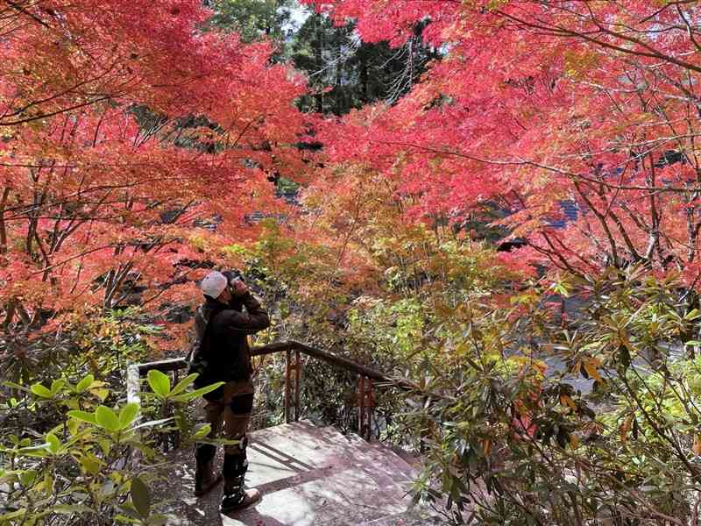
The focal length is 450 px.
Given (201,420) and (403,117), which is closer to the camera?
(201,420)

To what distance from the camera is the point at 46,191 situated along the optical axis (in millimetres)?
4676

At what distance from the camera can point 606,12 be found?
12.5 ft

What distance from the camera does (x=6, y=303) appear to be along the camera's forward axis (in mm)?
4906

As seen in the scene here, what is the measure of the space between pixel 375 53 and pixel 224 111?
1011 cm

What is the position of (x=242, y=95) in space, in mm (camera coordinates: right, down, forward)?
(-1614, -2502, 6637)

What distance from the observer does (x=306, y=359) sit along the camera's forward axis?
18.5ft

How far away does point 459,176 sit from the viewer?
20.1ft

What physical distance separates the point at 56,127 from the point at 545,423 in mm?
5701

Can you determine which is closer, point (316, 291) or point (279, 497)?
point (279, 497)

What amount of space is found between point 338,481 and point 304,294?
2.93 m

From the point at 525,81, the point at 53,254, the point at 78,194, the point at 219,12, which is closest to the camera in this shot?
the point at 78,194

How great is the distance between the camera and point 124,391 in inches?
142

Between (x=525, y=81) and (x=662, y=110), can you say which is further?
(x=525, y=81)

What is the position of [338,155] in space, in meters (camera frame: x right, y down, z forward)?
(-0.18, -1.66, 6.87)

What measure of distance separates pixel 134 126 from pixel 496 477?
6.94 m

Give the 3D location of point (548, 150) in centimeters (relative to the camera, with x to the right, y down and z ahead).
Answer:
(207, -117, 463)

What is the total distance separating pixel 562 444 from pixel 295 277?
4.67 m

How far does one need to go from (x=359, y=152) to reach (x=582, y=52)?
3.34 metres

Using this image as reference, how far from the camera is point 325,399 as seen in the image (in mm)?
5535

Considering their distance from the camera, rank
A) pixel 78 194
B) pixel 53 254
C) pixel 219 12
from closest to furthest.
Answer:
pixel 78 194 → pixel 53 254 → pixel 219 12

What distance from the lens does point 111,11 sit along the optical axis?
125 inches

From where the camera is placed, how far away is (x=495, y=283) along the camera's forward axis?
309 inches
